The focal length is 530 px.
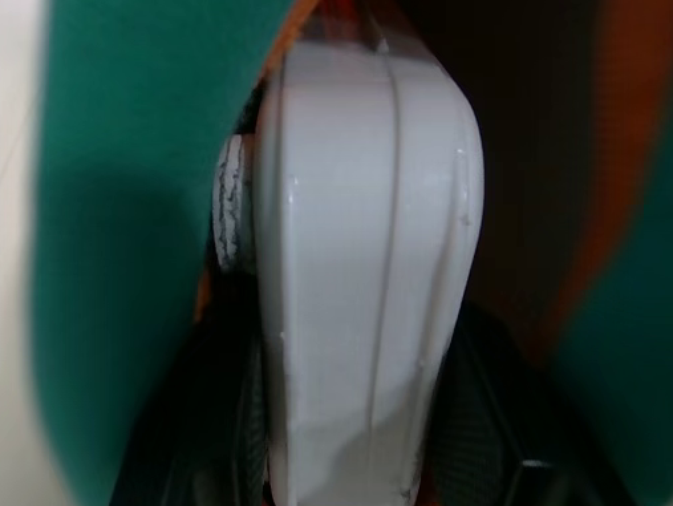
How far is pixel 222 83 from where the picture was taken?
0.06 metres

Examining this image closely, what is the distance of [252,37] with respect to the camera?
65 mm

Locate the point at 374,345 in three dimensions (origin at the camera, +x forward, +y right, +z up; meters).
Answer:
(0.069, 0.005, -0.012)

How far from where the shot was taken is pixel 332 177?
62 mm

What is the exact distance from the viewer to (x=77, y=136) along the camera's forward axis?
0.06 meters

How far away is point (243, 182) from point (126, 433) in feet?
0.13

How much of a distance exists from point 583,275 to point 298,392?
4.4cm

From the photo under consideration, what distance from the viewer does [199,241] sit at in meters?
0.07

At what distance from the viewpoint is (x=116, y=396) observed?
0.07 meters

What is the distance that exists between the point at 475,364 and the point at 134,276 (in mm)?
46

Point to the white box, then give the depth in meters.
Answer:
(365,283), 0.065 meters

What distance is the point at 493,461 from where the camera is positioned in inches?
2.42

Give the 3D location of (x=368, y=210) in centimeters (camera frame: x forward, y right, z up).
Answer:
(6.3, 0.4, 0.5)

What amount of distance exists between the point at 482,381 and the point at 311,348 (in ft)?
0.07

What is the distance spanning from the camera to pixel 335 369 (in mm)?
70
